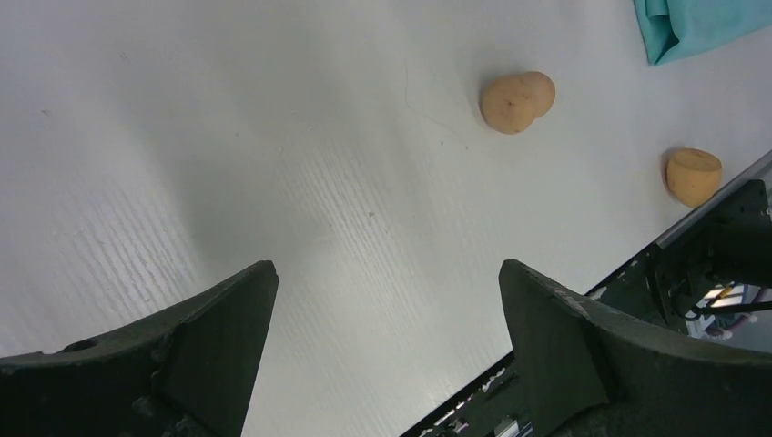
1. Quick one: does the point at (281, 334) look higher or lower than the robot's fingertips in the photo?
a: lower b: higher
a
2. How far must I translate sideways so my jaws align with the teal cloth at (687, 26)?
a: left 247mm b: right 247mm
b
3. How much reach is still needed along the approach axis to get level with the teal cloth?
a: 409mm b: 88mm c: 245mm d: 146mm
c
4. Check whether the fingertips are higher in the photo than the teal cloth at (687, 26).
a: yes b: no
b
